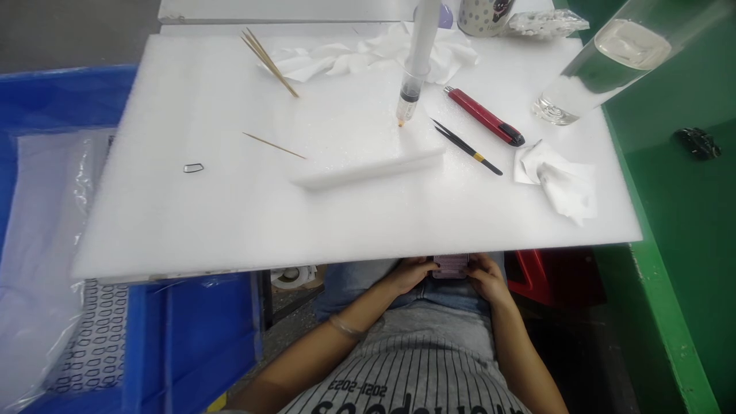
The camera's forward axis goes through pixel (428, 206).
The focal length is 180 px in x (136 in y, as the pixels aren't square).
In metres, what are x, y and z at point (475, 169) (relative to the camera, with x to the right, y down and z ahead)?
(0.056, -0.058, 0.216)

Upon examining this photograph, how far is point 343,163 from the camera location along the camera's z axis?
0.17 metres

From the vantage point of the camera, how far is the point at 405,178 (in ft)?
0.69

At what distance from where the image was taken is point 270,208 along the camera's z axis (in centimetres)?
19.2

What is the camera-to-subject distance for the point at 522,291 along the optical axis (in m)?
0.60

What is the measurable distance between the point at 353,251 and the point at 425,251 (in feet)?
0.25

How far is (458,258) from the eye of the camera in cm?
34.8

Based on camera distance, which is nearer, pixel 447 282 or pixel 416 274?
pixel 416 274

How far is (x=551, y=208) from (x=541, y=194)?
24mm

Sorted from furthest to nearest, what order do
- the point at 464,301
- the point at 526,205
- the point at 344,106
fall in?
the point at 464,301 > the point at 526,205 > the point at 344,106

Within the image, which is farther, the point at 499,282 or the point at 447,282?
the point at 447,282

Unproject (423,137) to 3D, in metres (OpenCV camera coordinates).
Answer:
(-0.004, -0.090, 0.178)

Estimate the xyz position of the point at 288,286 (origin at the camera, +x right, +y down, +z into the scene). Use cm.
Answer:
(-52.3, 39.6, 68.9)

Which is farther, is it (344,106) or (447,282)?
(447,282)

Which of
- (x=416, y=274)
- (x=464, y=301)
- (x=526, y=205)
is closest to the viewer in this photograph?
(x=526, y=205)

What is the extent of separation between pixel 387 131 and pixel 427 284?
33.7 cm

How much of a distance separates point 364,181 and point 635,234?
13.00 inches

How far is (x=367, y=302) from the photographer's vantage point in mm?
284

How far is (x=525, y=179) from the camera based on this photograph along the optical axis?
21.5 cm

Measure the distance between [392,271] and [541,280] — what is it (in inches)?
18.17

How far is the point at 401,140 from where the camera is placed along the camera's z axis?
6.87 inches

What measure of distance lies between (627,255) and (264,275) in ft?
2.29

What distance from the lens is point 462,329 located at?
28.6 centimetres
